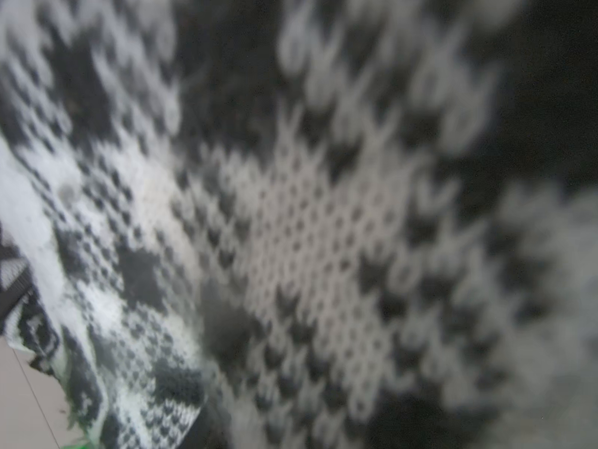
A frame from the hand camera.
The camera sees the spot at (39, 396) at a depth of 61 cm.
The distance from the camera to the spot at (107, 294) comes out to 8 cm.
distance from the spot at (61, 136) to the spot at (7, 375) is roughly 96 cm
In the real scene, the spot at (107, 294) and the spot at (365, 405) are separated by 8 cm, point to point.
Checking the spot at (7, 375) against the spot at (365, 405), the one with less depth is the spot at (365, 405).
